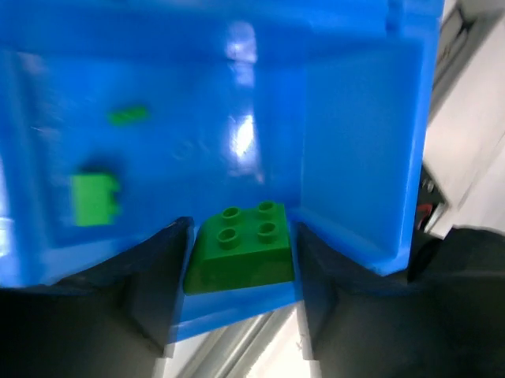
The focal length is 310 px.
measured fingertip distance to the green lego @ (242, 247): 0.031m
